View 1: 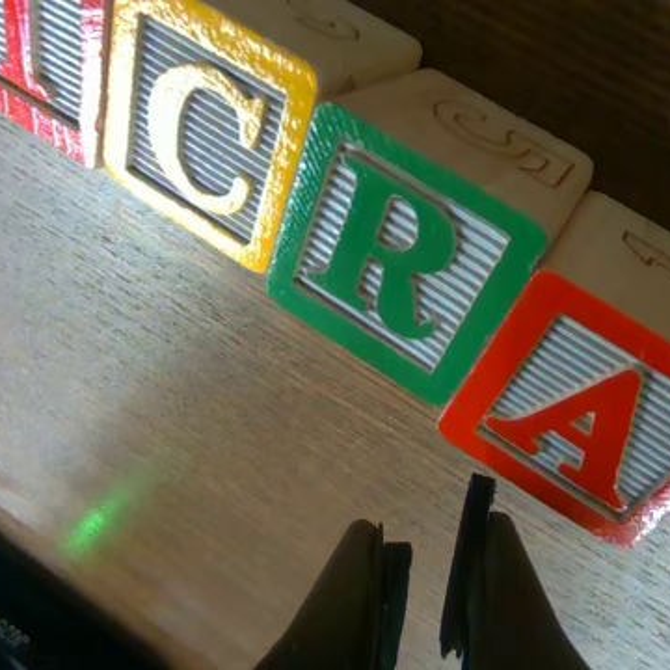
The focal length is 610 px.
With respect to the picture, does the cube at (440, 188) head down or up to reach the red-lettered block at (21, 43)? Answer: Up
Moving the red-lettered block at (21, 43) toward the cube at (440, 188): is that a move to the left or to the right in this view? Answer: Right
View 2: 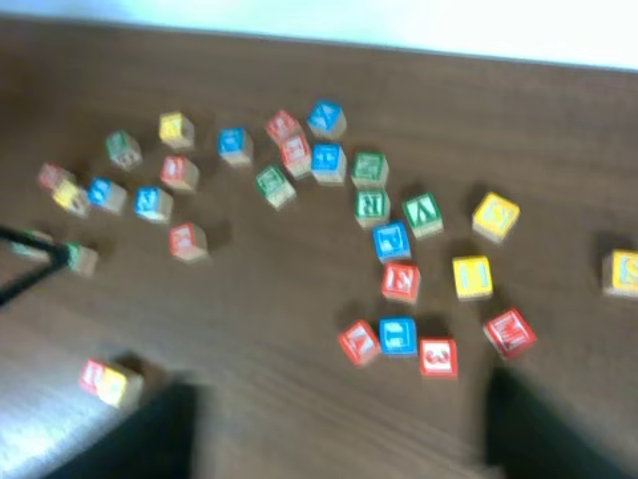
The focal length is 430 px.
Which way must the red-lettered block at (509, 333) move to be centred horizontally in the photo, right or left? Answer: Left
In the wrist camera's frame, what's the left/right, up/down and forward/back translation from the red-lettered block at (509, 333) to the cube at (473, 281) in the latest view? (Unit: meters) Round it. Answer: 0.02 m to the left, 0.04 m up, 0.02 m forward
